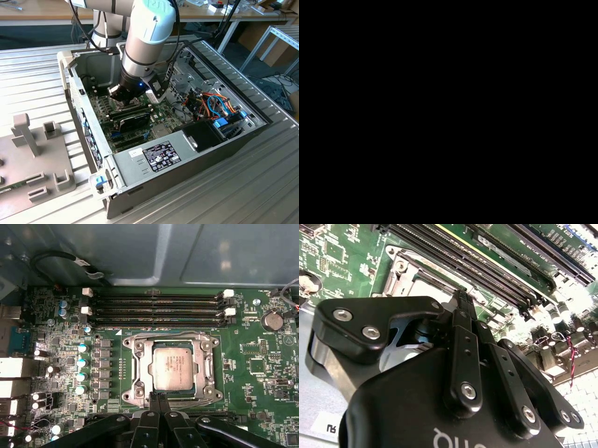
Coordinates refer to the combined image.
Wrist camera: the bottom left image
Seen from the camera, the cpu seen at x=172, y=369 lies at a depth of 7 inches.
The distance separating the green motherboard seen at x=252, y=383 and the cpu seen at x=172, y=369 is roughly 3 inches.
In camera coordinates, the green motherboard seen at x=252, y=383 has a depth of 8 inches.
